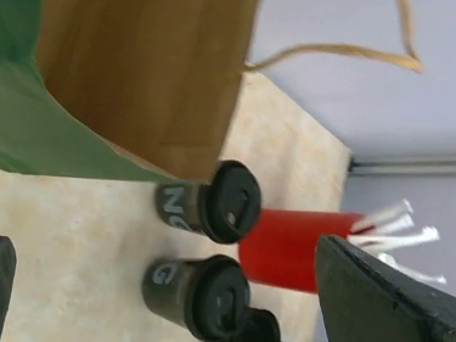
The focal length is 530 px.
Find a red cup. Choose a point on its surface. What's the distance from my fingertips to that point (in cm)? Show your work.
Where the fingertips would meet: at (162, 248), depth ≈ 14.9 cm
Red cup: at (277, 246), depth ≈ 67.3 cm
Ahead = object depth - fingertip depth = 67.3 - 14.9 = 52.4 cm
Right of the fingertips ≈ 14.7 cm
Down from the fingertips ≈ 6.5 cm
Straight-line distance = √(ahead² + right² + down²) = √(52.4² + 14.7² + 6.5²) = 54.8 cm
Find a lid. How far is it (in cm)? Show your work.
Position in the image: (231, 195)
Edge pixels: (231, 161), (231, 242)
Apparent span = 242 - 161 = 81 px
Physical span ≈ 8.4 cm
Distance from the camera = focal length · physical span / apparent span = 530 · 8.4 / 81 = 55.0 cm
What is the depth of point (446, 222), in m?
0.830
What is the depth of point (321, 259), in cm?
14.5
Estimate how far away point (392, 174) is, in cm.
92.4
